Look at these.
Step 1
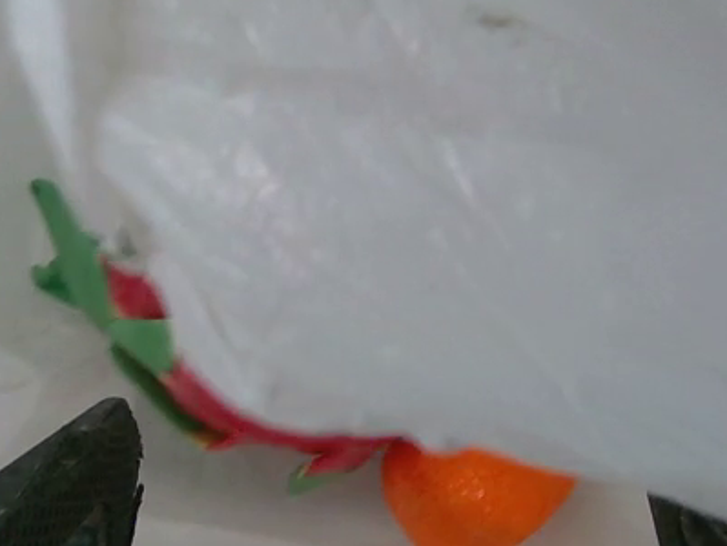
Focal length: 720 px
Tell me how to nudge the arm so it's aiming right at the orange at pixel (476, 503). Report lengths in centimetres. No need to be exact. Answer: right: 3cm; down: 11cm
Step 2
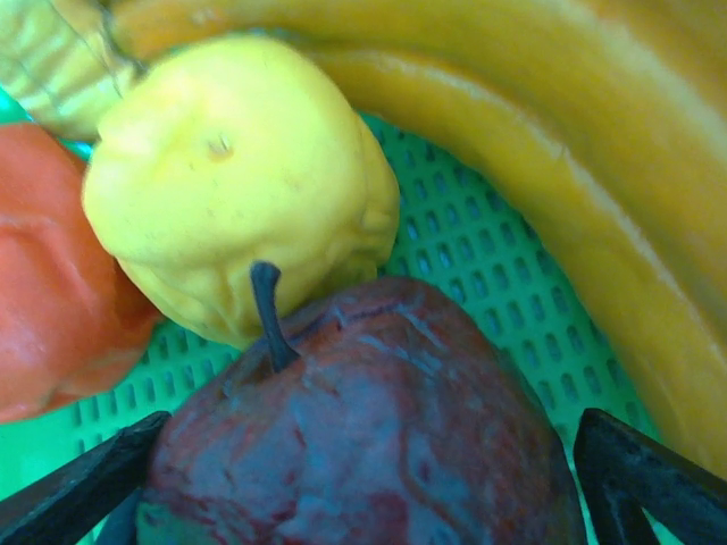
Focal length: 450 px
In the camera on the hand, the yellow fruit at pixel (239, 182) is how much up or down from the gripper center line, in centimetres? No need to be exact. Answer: up: 5cm
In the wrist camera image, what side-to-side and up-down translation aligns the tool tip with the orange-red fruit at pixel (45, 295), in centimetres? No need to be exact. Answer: left: 7cm; up: 3cm
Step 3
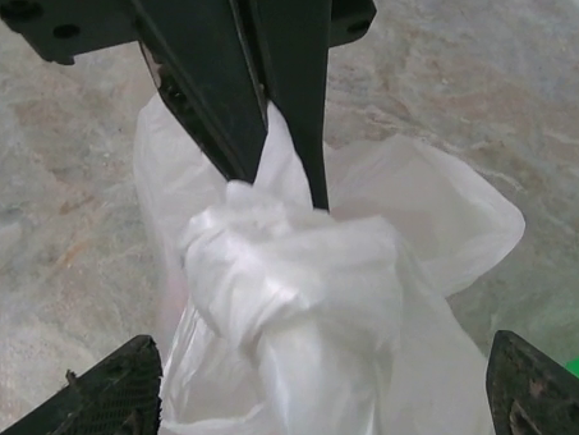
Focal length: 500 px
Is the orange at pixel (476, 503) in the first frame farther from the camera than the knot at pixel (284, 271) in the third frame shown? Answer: yes
